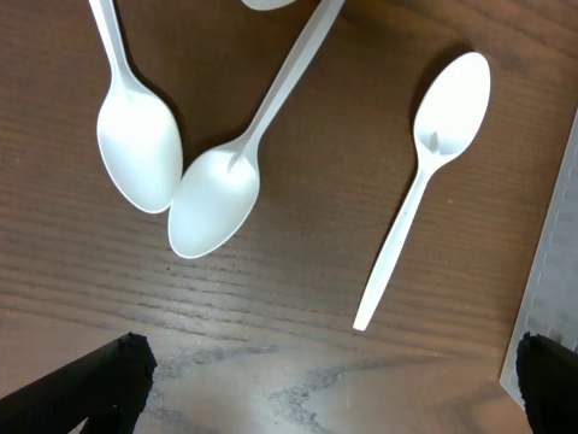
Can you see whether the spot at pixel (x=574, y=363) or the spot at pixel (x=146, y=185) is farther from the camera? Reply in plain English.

The spot at pixel (x=146, y=185) is farther.

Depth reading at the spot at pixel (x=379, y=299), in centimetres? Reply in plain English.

Depth: 23.2 centimeters.

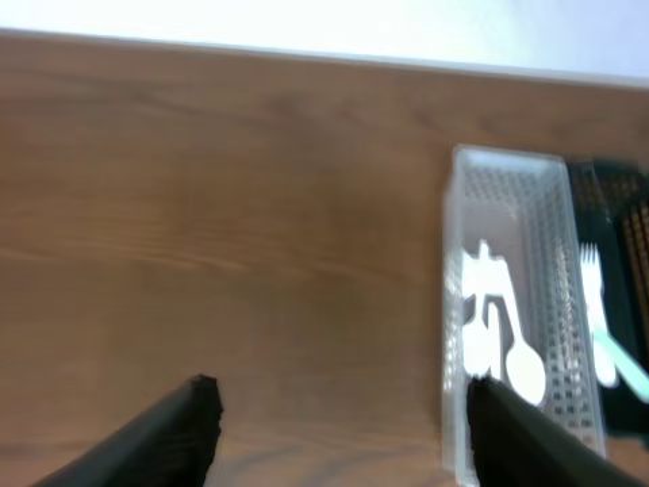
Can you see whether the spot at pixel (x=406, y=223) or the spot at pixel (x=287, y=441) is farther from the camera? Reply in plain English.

The spot at pixel (x=406, y=223) is farther.

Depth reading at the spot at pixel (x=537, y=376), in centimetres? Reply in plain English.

Depth: 46.2 centimeters.

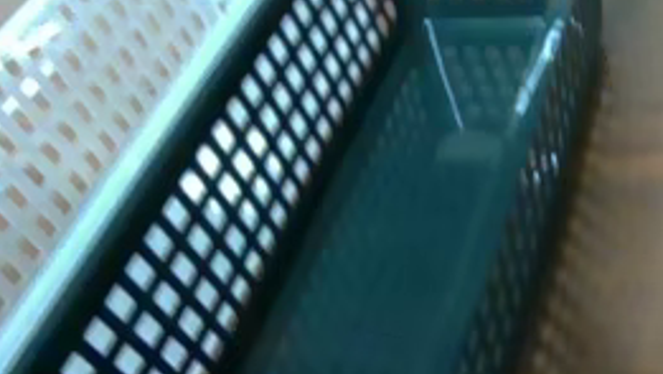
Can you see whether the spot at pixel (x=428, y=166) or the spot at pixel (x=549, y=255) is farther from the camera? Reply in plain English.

The spot at pixel (x=428, y=166) is farther.

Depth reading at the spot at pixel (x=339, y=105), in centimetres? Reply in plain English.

Depth: 37.9 centimeters.

